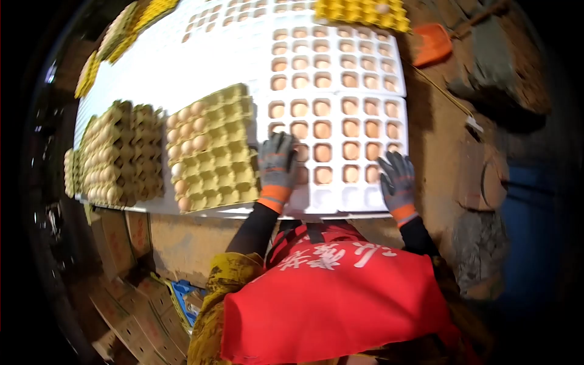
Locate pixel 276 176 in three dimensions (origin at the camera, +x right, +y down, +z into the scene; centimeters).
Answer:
(-7.1, -2.2, 37.6)

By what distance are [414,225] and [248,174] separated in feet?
1.367

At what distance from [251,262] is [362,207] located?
0.298m

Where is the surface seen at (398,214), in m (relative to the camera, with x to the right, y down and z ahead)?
(0.203, 0.064, 0.402)

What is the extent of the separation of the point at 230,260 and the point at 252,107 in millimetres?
354

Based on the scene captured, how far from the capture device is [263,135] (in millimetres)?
442

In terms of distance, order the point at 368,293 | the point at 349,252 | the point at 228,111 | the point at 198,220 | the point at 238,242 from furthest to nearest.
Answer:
the point at 198,220, the point at 228,111, the point at 238,242, the point at 349,252, the point at 368,293

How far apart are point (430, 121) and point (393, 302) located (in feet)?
5.141

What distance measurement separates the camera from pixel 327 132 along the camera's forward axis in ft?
1.512

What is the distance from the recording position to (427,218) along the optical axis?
139.8cm

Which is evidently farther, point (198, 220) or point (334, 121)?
point (198, 220)

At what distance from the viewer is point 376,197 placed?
479 millimetres

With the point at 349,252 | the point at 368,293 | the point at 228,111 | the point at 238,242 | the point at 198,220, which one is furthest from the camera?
the point at 198,220

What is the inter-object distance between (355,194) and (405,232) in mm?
167

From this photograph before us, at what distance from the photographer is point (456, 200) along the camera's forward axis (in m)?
1.320

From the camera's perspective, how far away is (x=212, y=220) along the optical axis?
1.523 metres

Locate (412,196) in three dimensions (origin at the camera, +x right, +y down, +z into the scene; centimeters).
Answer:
(23.3, 2.0, 38.6)

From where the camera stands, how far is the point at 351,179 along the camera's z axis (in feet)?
1.562

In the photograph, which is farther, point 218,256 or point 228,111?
point 228,111

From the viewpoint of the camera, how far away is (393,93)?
0.413m

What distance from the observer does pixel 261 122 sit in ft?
1.430

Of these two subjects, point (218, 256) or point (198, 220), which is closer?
point (218, 256)

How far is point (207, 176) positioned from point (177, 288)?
2129mm
